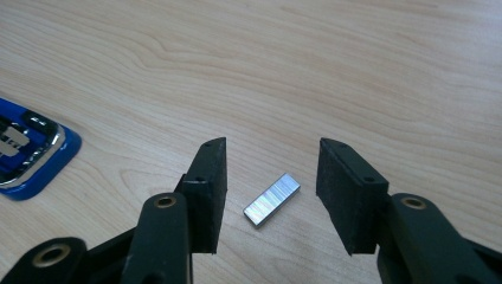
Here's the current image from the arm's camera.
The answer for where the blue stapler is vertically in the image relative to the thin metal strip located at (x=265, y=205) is up.
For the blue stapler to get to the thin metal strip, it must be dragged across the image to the right.
